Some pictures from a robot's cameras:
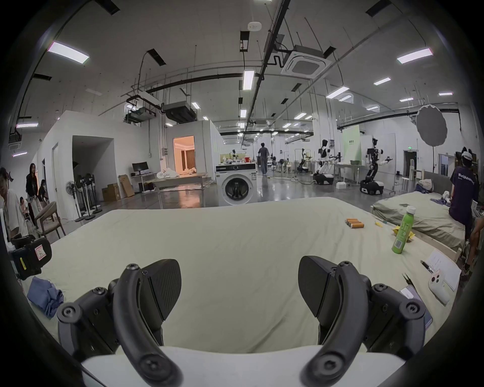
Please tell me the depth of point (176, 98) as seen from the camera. That's 21.5 feet.
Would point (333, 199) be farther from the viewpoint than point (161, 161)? no
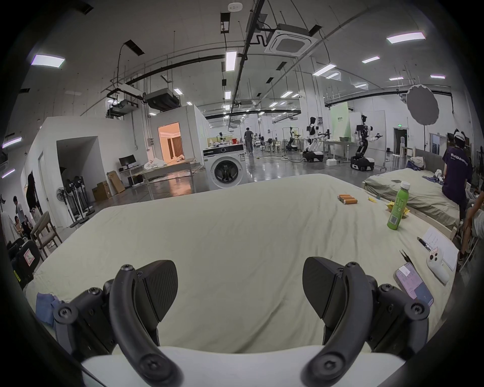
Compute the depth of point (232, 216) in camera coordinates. It's about 2.0 feet away.
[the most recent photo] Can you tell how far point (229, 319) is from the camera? Roughly 0.7 feet.
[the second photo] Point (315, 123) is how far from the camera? 13.5 feet.
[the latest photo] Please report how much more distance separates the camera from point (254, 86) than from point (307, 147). Point (254, 86) is farther by 9.2 feet.
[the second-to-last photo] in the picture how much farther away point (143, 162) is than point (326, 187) Approximately 3.4 feet.
